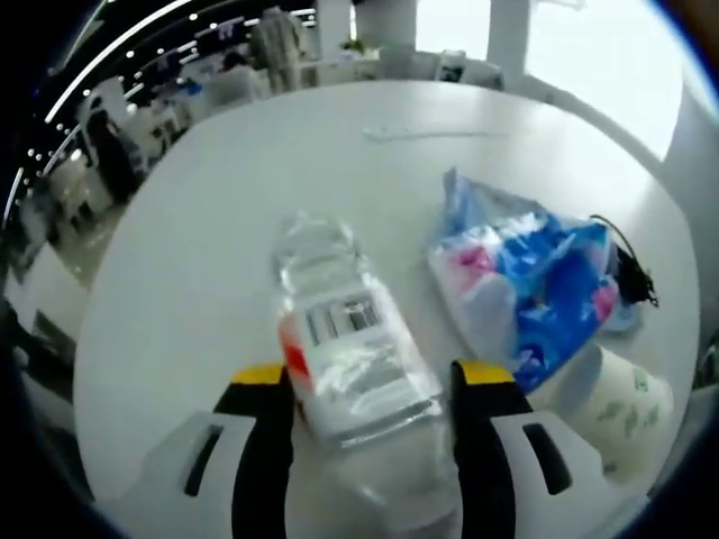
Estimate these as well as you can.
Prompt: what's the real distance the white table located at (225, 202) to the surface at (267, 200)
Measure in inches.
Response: Approximately 2.3 in.

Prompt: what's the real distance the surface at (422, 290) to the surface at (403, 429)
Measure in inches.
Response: Approximately 3.4 in.

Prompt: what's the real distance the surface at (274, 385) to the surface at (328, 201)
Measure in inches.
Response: Approximately 6.6 in.

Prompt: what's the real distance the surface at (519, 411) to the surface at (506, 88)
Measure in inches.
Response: Approximately 73.9 in.

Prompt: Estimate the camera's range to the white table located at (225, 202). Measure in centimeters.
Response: Estimated at 22.3 cm.

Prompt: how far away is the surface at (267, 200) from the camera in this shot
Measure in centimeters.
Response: 21.9 cm, roughly.

